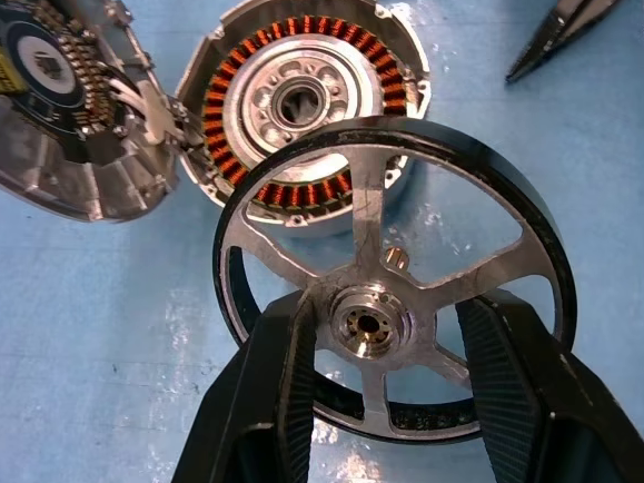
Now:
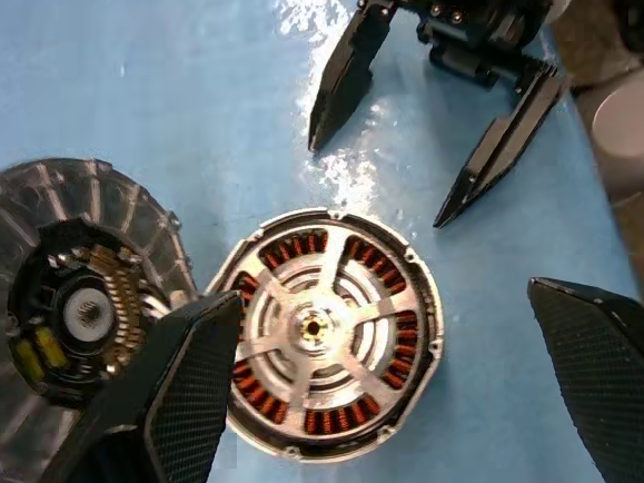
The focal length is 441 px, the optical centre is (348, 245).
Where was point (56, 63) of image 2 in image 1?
out of view
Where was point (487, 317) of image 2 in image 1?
hidden
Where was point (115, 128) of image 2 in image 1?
out of view
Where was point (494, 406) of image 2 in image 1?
hidden
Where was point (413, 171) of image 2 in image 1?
[455, 22]
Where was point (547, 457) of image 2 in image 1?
hidden
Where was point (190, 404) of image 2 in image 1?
on the gripper
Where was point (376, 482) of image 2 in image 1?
hidden
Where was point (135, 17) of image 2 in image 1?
out of view
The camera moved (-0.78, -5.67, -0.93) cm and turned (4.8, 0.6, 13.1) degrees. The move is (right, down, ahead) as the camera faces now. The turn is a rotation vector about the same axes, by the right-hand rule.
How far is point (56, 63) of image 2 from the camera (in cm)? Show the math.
Match in image 1: out of view, so can't triangulate
Estimated depth ≈ 26.1 cm
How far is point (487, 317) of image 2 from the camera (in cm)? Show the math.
Match in image 1: hidden, so can't triangulate
Estimated depth ≈ 19.1 cm
